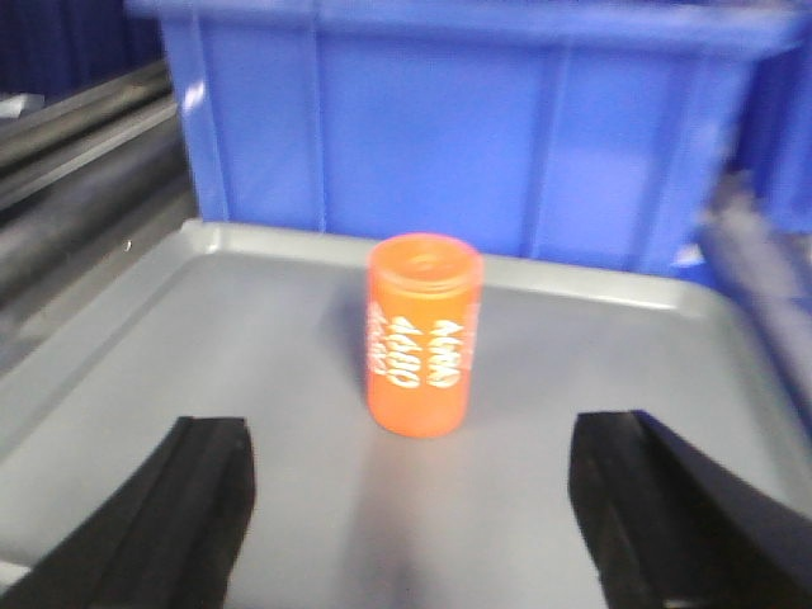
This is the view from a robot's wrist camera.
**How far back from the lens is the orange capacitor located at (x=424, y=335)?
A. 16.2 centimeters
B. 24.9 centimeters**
B

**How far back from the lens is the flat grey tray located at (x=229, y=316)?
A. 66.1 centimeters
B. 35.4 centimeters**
B

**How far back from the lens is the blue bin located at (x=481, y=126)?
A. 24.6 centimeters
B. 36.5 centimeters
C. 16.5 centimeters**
B

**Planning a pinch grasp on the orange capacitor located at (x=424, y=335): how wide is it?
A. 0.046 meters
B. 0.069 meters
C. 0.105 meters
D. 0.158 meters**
A

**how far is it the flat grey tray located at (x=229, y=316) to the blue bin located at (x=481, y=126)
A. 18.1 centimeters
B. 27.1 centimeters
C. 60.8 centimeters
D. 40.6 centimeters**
A

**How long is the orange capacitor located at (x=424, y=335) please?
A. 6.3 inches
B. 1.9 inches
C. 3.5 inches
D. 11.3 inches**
C

